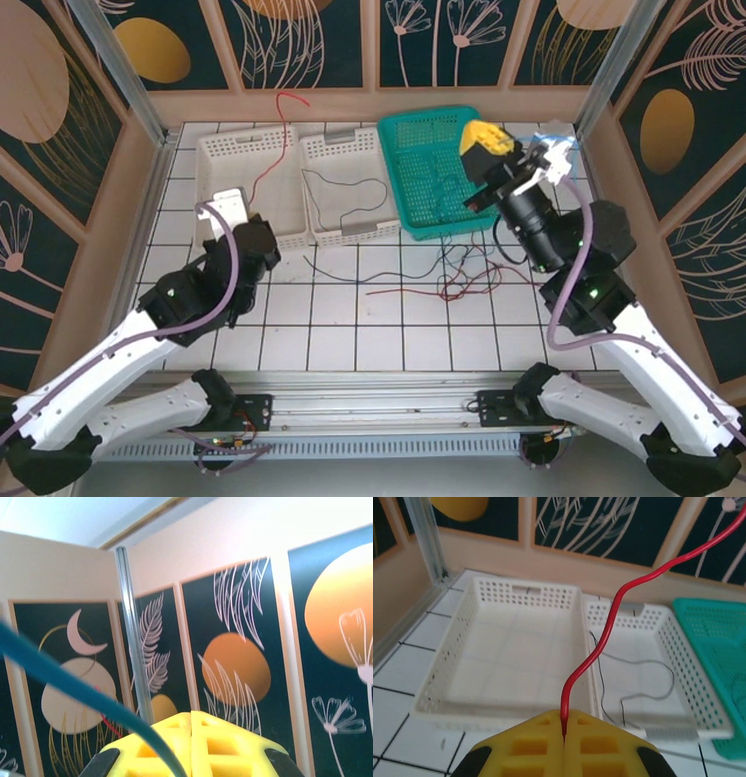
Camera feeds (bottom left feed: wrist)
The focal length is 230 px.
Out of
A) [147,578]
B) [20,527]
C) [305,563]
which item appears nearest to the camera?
[305,563]

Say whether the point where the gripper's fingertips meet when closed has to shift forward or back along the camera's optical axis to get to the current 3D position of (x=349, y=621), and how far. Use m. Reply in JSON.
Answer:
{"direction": "forward", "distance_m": 0.408}

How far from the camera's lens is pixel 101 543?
298.3cm

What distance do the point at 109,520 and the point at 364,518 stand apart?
2692 mm

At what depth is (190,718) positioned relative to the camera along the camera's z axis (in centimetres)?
8.4

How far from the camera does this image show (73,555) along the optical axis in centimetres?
80.6

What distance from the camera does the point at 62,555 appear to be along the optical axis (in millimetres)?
774

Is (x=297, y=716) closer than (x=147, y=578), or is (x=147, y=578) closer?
(x=297, y=716)

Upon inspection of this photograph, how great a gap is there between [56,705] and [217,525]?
747 mm

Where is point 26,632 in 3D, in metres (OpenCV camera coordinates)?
(-0.478, -0.022, 0.682)

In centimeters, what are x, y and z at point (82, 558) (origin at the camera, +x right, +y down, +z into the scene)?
(-37.6, -29.3, 82.9)

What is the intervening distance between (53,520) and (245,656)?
2.82 metres

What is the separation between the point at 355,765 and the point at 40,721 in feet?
2.80

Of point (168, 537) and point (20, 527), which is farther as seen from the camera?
point (20, 527)

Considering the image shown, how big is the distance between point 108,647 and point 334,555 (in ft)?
2.50

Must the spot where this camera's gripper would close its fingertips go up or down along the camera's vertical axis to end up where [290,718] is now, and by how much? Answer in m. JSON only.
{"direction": "down", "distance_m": 0.175}

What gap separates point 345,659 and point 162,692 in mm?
633

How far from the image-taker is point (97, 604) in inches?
33.84

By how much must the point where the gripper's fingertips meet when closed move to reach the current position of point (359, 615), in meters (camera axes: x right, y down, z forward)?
(0.368, -0.085, 0.396)

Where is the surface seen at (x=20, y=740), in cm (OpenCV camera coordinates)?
(-47.2, 29.0, 65.0)

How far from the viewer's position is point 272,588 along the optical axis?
0.60 meters

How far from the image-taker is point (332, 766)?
560 millimetres

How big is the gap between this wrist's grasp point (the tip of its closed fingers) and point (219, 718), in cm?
71.0

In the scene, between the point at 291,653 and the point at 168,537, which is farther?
the point at 168,537

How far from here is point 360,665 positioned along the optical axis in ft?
1.64

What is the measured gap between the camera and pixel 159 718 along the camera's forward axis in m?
0.95

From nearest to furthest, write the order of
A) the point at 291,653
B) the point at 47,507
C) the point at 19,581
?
the point at 291,653, the point at 19,581, the point at 47,507
